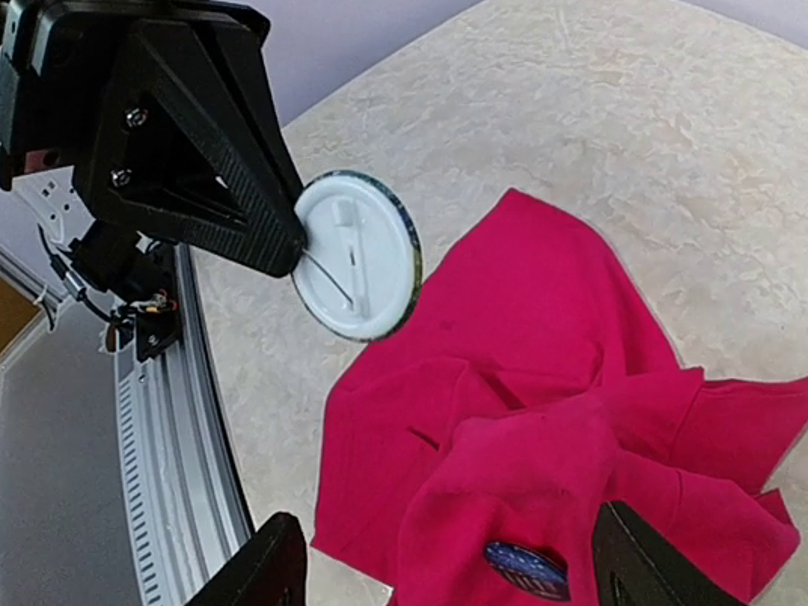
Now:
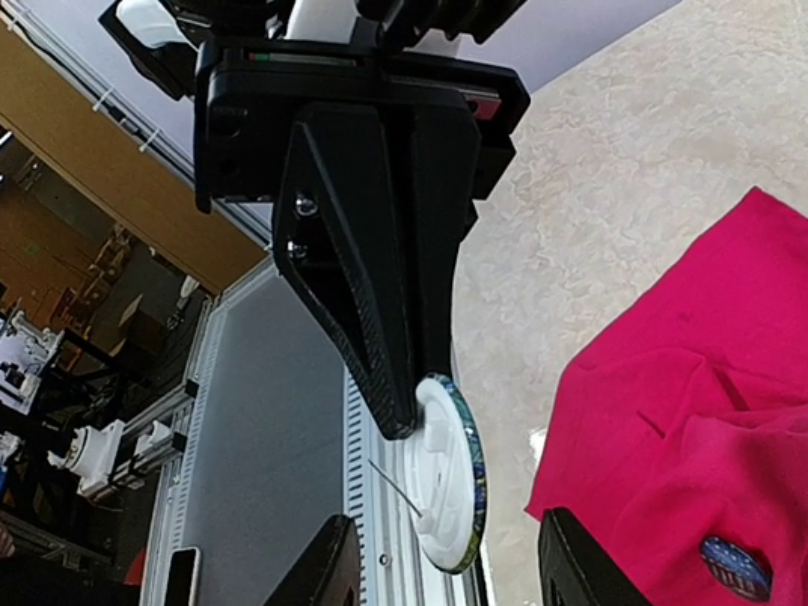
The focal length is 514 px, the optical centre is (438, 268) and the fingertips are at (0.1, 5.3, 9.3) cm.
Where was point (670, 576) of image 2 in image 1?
[461, 591]
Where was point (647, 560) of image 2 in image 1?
[432, 577]
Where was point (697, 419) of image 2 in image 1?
[463, 423]
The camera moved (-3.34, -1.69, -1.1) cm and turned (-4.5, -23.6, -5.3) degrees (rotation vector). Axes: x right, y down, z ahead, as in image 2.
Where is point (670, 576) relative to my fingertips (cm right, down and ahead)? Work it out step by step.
Same point in image 1: (461, 591)
Lens distortion: too large to triangulate
Depth: about 19.9 cm
Right of the camera: about 11.2 cm
Down from the camera: about 14.8 cm
From the fingertips = (right, down, depth) - fingertips = (11.2, 14.8, 19.9) - (0.1, 5.3, 9.3) = (11.1, 9.5, 10.6) cm
Between the fingers? no
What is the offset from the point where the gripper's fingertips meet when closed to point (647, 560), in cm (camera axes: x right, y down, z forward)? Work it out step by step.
Same point in image 1: (432, 577)
Lens distortion: too large to triangulate
Depth: about 20.9 cm
Right of the camera: about 10.2 cm
Down from the camera: about 14.3 cm
From the fingertips = (right, down, depth) - fingertips = (10.2, 14.3, 20.9) - (0.1, 5.3, 9.3) = (10.1, 9.0, 11.6) cm
Between the fingers? no
